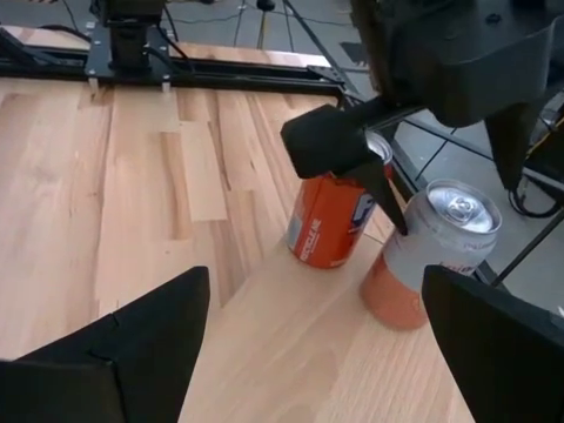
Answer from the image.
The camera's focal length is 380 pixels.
Operator: Tell me whether the orange can seen at (326, 221) is left or right of the end effector.
(A) left (B) right
Robot: (B) right
Operator: Tell me whether the silver-topped can seen at (411, 249) is left or right of the end effector.
(A) left (B) right
Robot: (B) right
Operator: From the tips of the fingers, how far forward along the approach axis is the orange can seen at (326, 221)?
(A) 5.9 cm (B) 10.7 cm (C) 19.6 cm
Robot: (C) 19.6 cm
Operator: how far till the fingertips are even with the silver-topped can seen at (411, 249)
(A) 9.7 cm (B) 15.5 cm
Robot: (B) 15.5 cm
